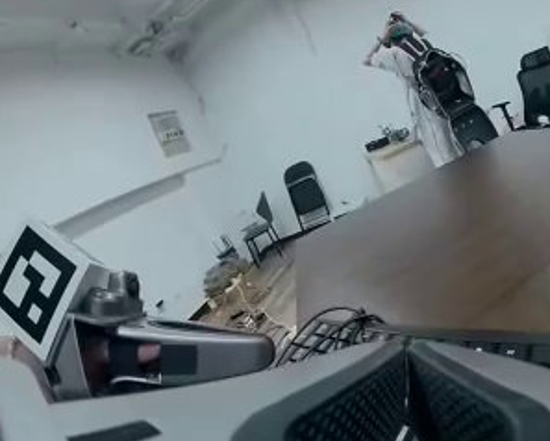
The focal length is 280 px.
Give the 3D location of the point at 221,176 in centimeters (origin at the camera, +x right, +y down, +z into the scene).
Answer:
(-74.0, -57.8, 406.0)

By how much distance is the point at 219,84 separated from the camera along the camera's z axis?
3.765 meters

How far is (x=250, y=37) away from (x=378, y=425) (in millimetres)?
4024

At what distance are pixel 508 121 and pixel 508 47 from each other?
1012mm

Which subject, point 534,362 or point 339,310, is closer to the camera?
point 534,362

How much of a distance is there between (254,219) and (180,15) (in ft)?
8.831

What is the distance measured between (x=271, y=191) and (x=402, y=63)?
2.626 m

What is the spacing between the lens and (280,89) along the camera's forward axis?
3.386m

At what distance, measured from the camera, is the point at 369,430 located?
7.8 centimetres

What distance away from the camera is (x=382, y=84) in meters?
2.758

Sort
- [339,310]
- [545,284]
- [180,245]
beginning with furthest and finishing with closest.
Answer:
[180,245] → [339,310] → [545,284]

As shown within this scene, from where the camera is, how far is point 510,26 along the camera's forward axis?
180.2cm

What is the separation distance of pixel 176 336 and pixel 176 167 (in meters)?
3.574

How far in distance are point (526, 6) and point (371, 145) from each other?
7.678 feet

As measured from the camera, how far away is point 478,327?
0.619ft

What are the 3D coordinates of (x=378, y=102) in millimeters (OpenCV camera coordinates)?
(1068, -1337, 2849)

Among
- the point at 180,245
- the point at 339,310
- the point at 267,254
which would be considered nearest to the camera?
the point at 339,310

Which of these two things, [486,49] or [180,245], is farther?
[180,245]

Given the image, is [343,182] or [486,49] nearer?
[486,49]

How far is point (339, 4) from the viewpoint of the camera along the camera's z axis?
2.692 m

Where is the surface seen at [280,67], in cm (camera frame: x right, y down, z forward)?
(-4.6, -183.0, 329.1)

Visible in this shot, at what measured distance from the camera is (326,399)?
77mm

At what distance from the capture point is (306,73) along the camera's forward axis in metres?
3.156
